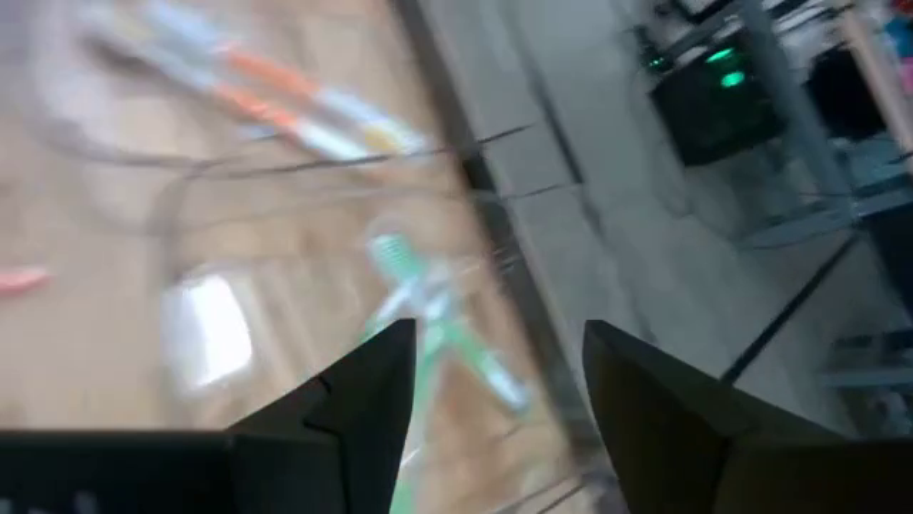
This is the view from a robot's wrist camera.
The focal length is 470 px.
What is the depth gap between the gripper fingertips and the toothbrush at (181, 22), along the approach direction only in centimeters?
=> 22.6 cm
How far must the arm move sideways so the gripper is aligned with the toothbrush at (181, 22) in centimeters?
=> 18.3 cm to the left
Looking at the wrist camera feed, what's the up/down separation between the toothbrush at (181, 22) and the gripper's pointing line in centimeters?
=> 9.3 cm up
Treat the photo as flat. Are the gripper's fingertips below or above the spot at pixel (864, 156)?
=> below
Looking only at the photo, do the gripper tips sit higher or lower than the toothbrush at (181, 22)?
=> lower
